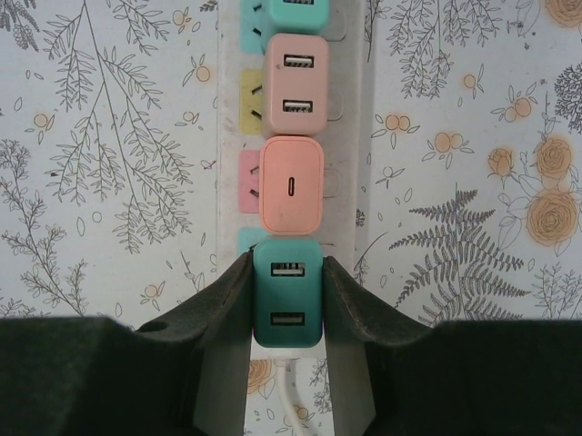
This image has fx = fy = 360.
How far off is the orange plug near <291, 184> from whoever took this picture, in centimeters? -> approx. 14.9 cm
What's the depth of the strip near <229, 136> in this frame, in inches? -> approx. 8.4 in
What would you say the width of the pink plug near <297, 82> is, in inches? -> approx. 1.1 in
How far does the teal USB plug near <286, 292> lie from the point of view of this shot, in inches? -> approx. 5.5 in
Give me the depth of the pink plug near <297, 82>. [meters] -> approx. 0.144 m
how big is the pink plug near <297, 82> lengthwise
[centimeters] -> approx. 4.0 cm
